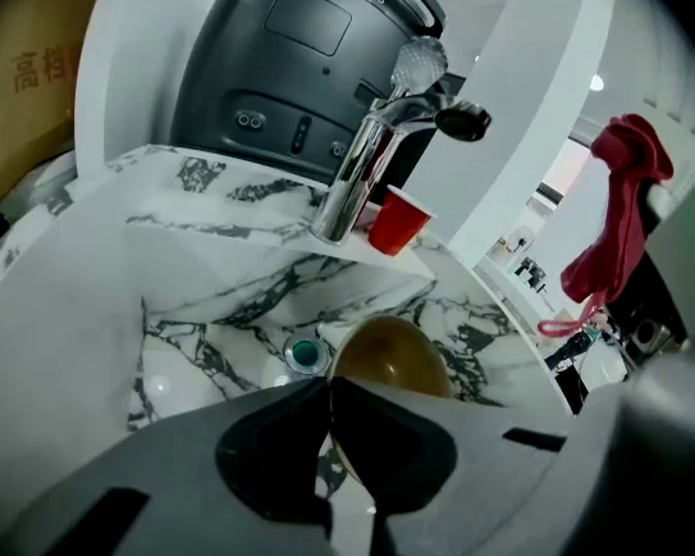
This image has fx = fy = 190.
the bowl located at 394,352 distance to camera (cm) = 16
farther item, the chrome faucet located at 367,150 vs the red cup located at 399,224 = red cup
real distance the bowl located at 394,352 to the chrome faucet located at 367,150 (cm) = 18
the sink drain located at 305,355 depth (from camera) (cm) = 24
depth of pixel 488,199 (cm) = 37
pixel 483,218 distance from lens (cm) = 41
